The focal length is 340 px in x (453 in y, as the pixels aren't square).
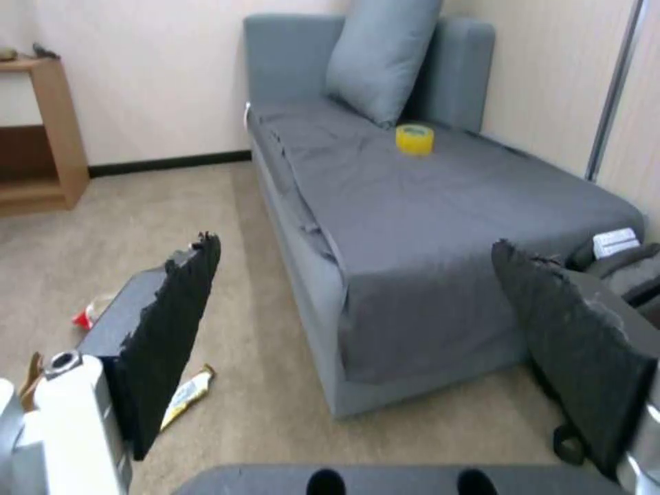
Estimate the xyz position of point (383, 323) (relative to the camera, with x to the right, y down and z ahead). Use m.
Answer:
(0.091, 0.098, 0.577)

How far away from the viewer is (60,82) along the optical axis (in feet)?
4.847

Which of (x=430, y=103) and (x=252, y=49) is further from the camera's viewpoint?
(x=252, y=49)

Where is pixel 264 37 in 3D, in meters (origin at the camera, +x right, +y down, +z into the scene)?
(-0.329, -0.777, 1.639)

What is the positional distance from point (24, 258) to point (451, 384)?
1.414 m

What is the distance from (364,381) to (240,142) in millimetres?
1549

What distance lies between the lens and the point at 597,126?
85.6 cm

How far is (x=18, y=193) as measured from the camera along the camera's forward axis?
1.382m

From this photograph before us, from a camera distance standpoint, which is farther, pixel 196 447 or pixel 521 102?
pixel 521 102

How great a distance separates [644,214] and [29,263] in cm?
179.3

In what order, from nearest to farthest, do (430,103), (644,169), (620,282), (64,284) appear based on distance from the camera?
(620,282), (644,169), (64,284), (430,103)

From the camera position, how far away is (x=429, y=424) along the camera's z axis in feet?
2.424

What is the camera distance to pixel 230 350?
87.7 centimetres

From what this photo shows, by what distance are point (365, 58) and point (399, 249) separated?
921 millimetres

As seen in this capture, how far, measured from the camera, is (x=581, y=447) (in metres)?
0.672

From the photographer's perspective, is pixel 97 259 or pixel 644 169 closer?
pixel 644 169

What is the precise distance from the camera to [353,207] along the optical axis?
72.6 centimetres

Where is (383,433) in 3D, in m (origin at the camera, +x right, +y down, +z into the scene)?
(0.112, 0.300, 0.719)

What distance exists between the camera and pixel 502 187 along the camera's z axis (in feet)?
2.738

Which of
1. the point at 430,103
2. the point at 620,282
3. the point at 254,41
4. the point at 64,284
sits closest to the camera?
the point at 620,282

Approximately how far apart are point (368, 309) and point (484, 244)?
256 millimetres

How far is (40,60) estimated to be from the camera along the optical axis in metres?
1.368

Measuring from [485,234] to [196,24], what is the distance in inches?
63.59
